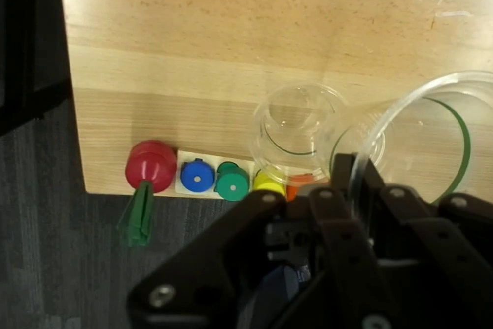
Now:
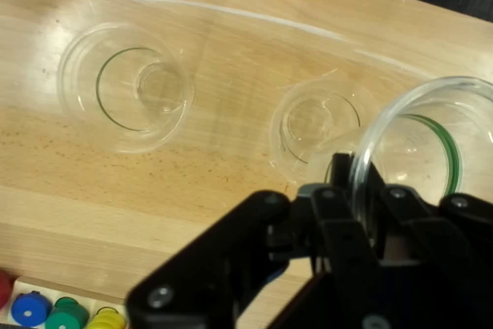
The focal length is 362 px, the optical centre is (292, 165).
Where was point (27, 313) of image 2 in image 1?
[196, 179]
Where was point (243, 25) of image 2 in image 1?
out of view
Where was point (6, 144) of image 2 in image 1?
[150, 5]
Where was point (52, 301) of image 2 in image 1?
[215, 167]
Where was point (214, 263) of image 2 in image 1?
on the gripper
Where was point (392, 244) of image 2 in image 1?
on the gripper
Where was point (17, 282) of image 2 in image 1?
[180, 152]
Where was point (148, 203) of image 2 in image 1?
[295, 57]
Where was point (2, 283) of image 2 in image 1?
[170, 151]
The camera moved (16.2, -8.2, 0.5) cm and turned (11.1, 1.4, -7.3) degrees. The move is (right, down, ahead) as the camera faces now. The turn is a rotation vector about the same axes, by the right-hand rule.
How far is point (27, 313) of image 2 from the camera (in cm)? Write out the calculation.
In image 1: (196, 179)
Lens distortion: small
Corrected for the turn = (196, 179) rotated by (-11.1, -1.4, 7.3) degrees = (178, 237)
Disparity in x = 178 - 27 = 151 px
Pixels from centre = 178 - 292 = -114 px
Depth = (focal length × move right - pixels from centre × move ahead) / disparity = (362 × 16.2 - (-114) × 0.5) / 151 = (5864.4 - (-57)) / 151 = 5921.4 / 151 = 39.2 cm
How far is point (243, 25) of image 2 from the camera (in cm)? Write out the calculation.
In image 1: out of view, so can't triangulate
Depth by eye ≈ 36.9 cm
